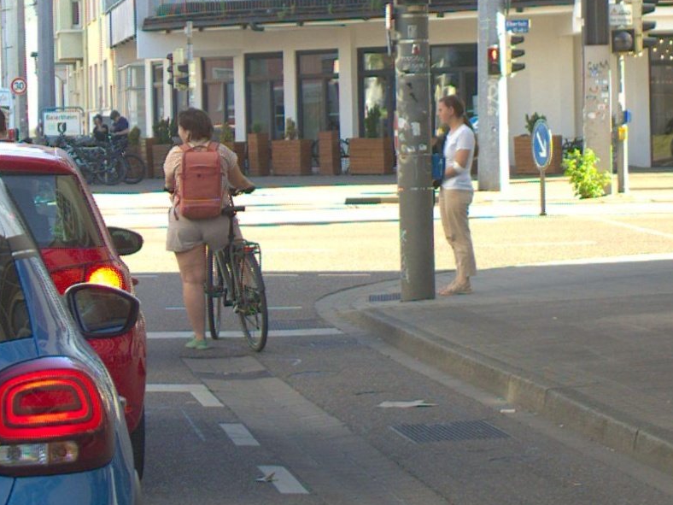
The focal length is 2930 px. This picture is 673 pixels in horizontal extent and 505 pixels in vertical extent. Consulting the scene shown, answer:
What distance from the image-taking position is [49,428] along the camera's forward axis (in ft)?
18.8

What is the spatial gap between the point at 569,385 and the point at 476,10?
165 feet

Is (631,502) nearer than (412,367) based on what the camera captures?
Yes

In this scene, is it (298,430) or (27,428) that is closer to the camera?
(27,428)

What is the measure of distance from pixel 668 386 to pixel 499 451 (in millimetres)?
1746

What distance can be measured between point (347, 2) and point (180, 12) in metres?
4.22

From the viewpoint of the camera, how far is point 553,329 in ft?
62.8

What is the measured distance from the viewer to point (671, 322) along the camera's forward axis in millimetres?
19213

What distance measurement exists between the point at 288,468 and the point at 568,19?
181 feet

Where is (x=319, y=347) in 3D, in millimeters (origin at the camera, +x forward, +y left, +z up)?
(20398, 114, -654)

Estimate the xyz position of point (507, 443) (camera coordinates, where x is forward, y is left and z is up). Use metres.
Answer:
(14.24, -0.83, -0.91)

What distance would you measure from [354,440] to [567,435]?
42.8 inches

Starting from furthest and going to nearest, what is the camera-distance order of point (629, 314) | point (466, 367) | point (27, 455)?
point (629, 314), point (466, 367), point (27, 455)

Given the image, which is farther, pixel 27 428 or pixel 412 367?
pixel 412 367

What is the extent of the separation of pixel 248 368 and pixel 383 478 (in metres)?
6.15

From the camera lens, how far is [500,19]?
6826cm

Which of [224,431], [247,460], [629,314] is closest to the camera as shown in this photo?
[247,460]

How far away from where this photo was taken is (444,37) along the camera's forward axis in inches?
2726

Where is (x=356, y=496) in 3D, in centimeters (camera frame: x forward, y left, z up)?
(1251, -8, -103)

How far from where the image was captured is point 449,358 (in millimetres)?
18899

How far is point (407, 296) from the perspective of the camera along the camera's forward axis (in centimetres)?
2495

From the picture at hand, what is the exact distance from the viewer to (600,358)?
17091mm

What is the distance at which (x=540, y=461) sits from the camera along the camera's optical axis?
1330 cm
